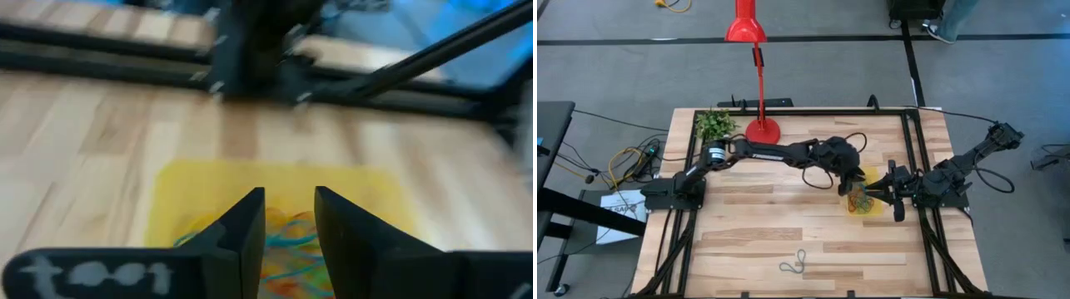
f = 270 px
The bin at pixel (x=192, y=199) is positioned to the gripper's left.
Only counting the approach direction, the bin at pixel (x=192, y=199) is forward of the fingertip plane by 11.6 cm.
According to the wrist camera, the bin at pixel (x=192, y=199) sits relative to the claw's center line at 6.8 cm down.
